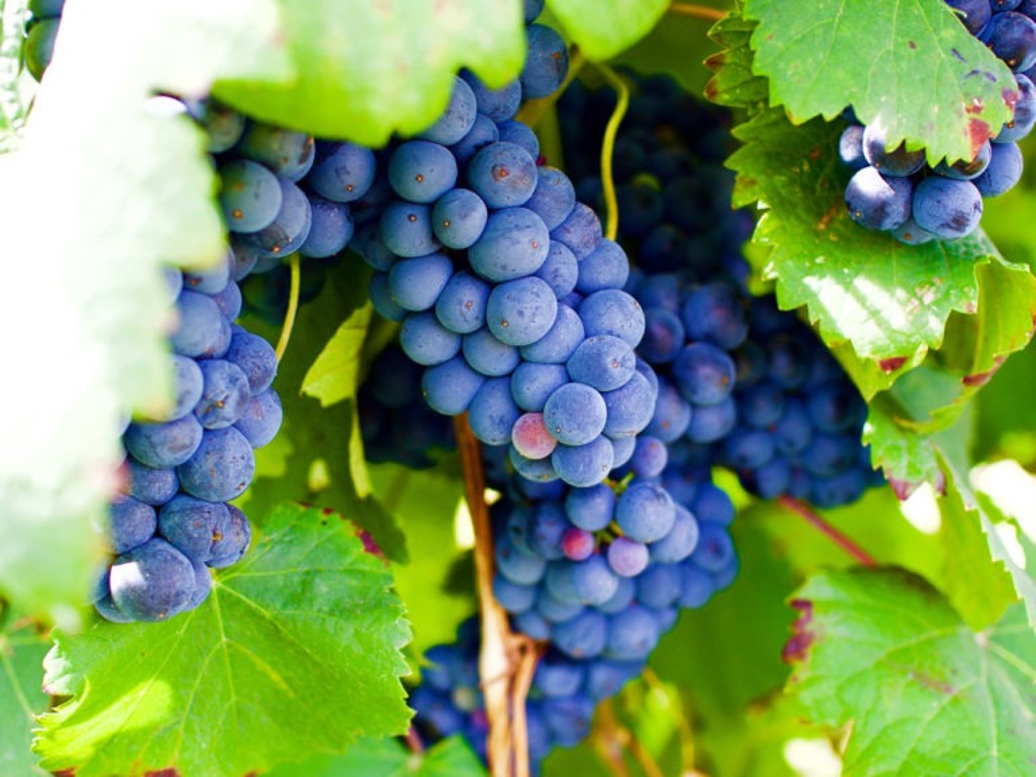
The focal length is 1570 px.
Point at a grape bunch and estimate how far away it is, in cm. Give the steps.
Pixel: (192, 457)
Endpoints: (149, 619), (232, 261)
Span in pixels = √((232 - 149)² + (619 - 261)²) = 367 px
Physical span ≈ 6.8 cm
Distance = focal length · physical span / span in pixels = 1570 · 6.8 / 367 = 29.1 cm
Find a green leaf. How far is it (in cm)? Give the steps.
Pixel: (239, 664)
Endpoints: (37, 745), (401, 605)
Span in pixels = √((401 - 37)² + (745 - 605)²) = 390 px
Physical span ≈ 8.3 cm
Distance = focal length · physical span / span in pixels = 1570 · 8.3 / 390 = 33.4 cm
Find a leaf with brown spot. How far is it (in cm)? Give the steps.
Pixel: (916, 677)
Endpoints: (797, 596), (1035, 745)
Span in pixels = √((1035 - 797)² + (745 - 596)²) = 281 px
Physical span ≈ 6.8 cm
Distance = focal length · physical span / span in pixels = 1570 · 6.8 / 281 = 38.0 cm
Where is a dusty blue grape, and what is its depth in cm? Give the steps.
Pixel: (151, 582)
Endpoints: (112, 595), (192, 567)
Span in pixels = √((192 - 112)² + (595 - 567)²) = 85 px
Physical span ≈ 1.6 cm
Distance = focal length · physical span / span in pixels = 1570 · 1.6 / 85 = 29.6 cm
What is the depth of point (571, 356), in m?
0.314
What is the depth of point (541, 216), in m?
0.316
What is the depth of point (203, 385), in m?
0.282
